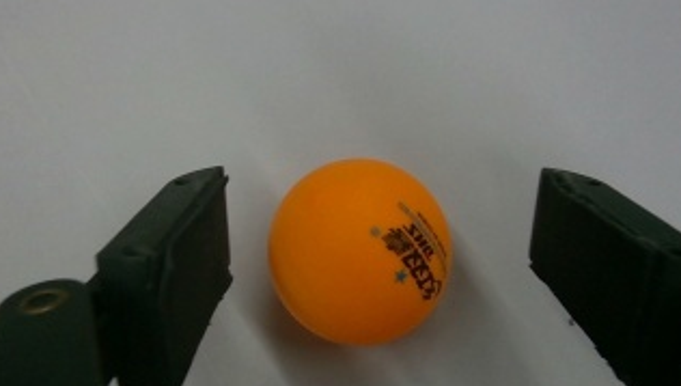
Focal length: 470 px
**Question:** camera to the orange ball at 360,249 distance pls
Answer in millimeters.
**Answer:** 86 millimeters

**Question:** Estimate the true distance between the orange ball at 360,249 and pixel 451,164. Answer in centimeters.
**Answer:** 5.8 centimeters

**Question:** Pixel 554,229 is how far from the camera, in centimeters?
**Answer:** 9.0 centimeters

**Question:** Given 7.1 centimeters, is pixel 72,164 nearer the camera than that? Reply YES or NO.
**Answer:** NO

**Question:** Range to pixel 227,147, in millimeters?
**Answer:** 131 millimeters

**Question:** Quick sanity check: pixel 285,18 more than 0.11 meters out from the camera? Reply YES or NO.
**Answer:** YES

